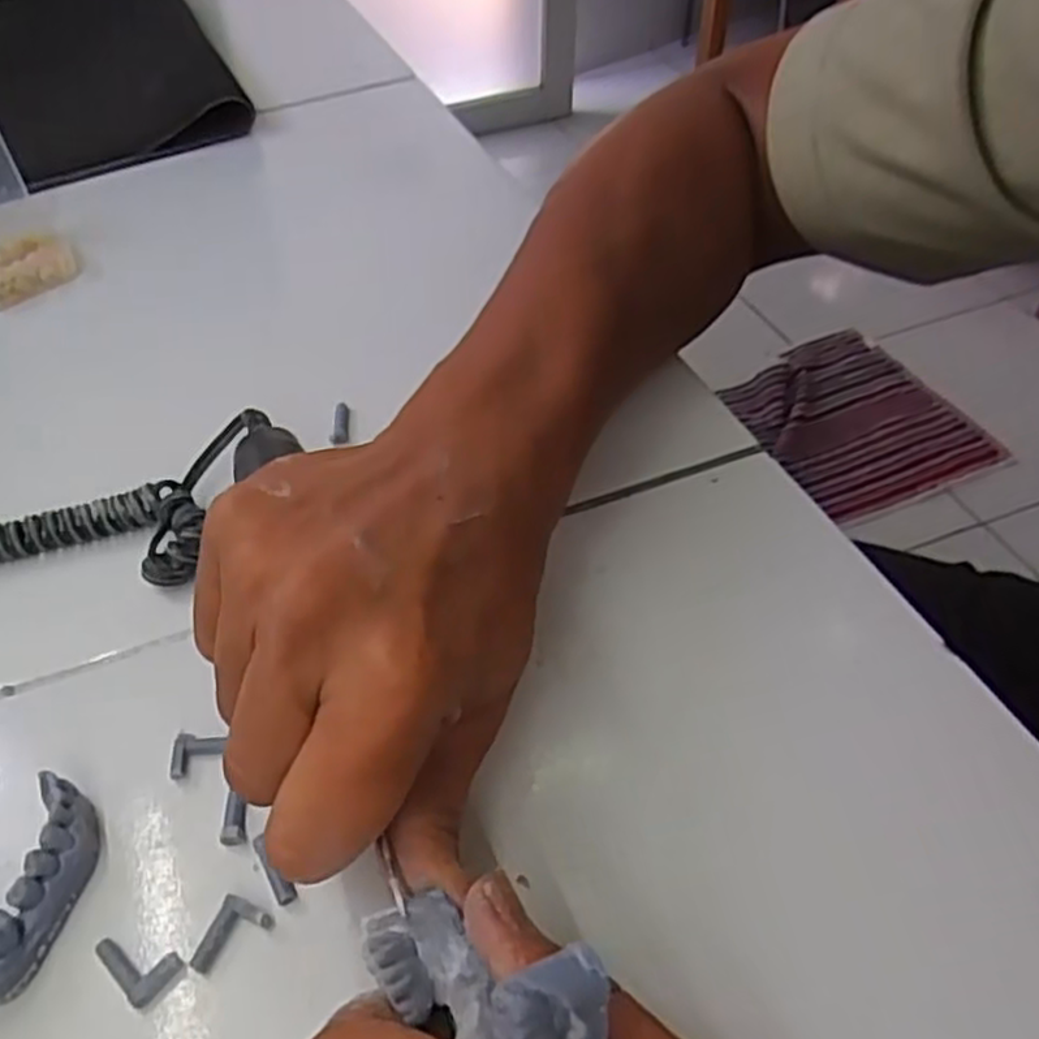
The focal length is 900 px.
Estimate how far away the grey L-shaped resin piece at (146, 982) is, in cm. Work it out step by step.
Edge pixels: (103, 939), (154, 1004)
Actual size ≈ 2.2 cm
Size in pixels = sqrt((154 - 103)^2 + (1004 - 939)^2) = 83 px
Depth = focal length * actual size / size in pixels = 900 * 2.2 / 83 = 23.9 cm
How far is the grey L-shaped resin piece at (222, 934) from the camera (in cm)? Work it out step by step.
Edge pixels: (246, 899), (203, 976)
Actual size ≈ 2.4 cm
Size in pixels = sqrt((246 - 203)^2 + (976 - 899)^2) = 88 px
Depth = focal length * actual size / size in pixels = 900 * 2.4 / 88 = 24.5 cm
